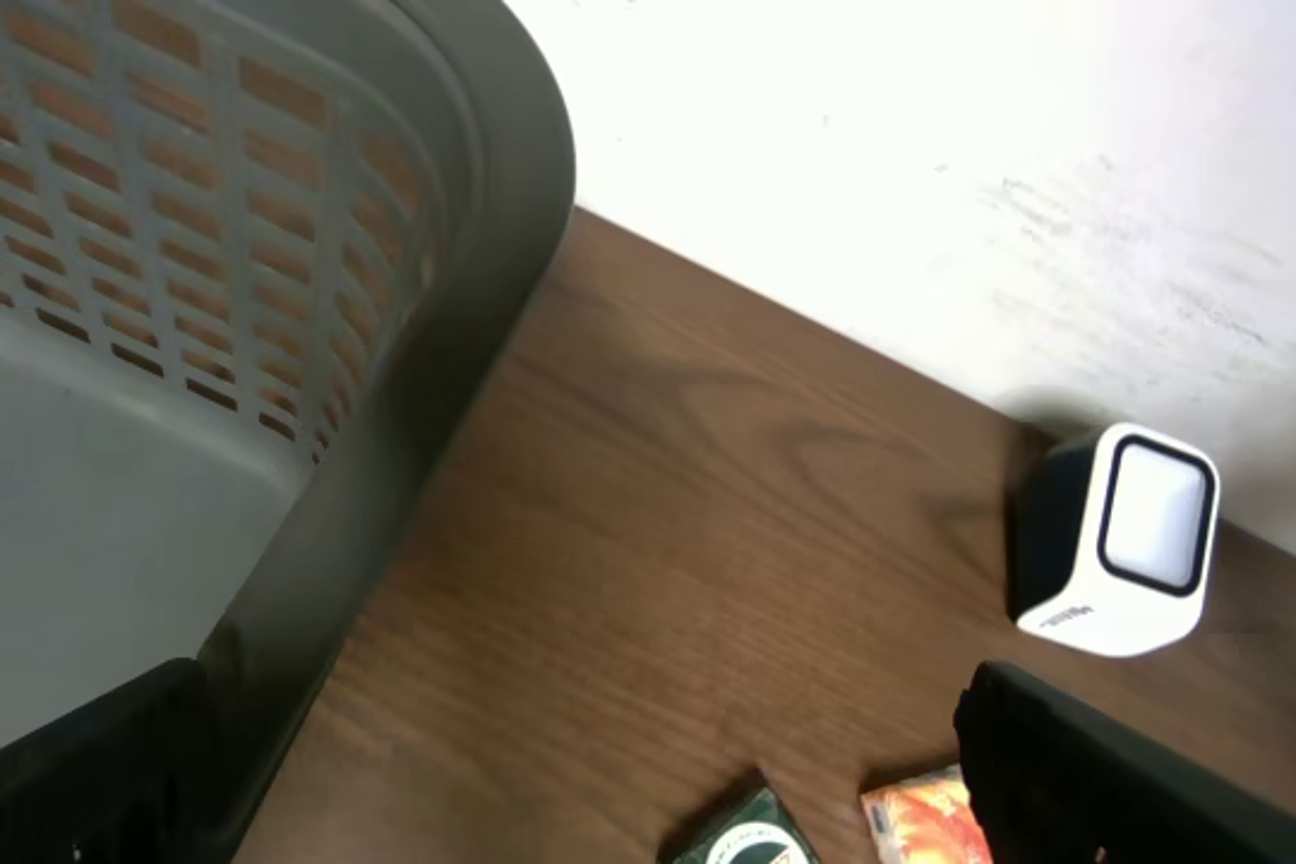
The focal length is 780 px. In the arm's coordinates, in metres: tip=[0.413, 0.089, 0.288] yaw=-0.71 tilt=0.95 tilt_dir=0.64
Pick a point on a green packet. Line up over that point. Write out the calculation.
Green packet: at (754, 826)
Going straight down, the gripper lands at: (378, 789)
Gap right in the image ~ 0.171 m
Gap up in the image ~ -0.014 m
Image right, in the arm's axes = (cos(yaw), sin(yaw)) = (cos(-0.71), sin(-0.71)) = (0.758, -0.652)
Image up, in the arm's axes = (-sin(yaw), cos(yaw)) = (0.652, 0.758)
Move = gap right * image right + gap up * image up = 0.171 * (0.758, -0.652) + (-0.014) * (0.652, 0.758) = (0.120, -0.122) m
Target = tip + move = (0.413, 0.089) + (0.120, -0.122) = (0.533, -0.033) m
Distance to move = sqrt(0.120**2 + (-0.122)**2) = 0.171 m
Already lined up (within 0.02 m)? 0.171 >= 0.02, so no
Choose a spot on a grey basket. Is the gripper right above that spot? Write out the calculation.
Grey basket: at (183, 217)
Going straight down, the gripper lands at: (378, 789)
Gap right in the image ~ -0.097 m
Gap up in the image ~ 0.165 m
Image right, in the arm's axes = (cos(yaw), sin(yaw)) = (cos(-0.71), sin(-0.71)) = (0.758, -0.652)
Image up, in the arm's axes = (-sin(yaw), cos(yaw)) = (0.652, 0.758)
Move = gap right * image right + gap up * image up = -0.097 * (0.758, -0.652) + 0.165 * (0.652, 0.758) = (0.034, 0.188) m
Target = tip + move = (0.413, 0.089) + (0.034, 0.188) = (0.447, 0.277) m
Distance to move = sqrt(0.034**2 + 0.188**2) = 0.191 m
Lined up (within 0.02 m)? 0.191 >= 0.02, so no
